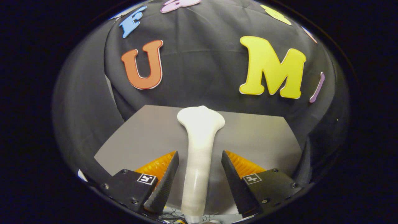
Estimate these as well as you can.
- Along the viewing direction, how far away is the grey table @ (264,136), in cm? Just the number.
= 17.9
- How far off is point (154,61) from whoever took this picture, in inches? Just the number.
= 14.0
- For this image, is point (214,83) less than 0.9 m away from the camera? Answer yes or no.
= Yes.
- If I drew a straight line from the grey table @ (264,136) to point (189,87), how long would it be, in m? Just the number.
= 0.368
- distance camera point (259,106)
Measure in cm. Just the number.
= 43.3
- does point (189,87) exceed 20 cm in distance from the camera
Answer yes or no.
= Yes.
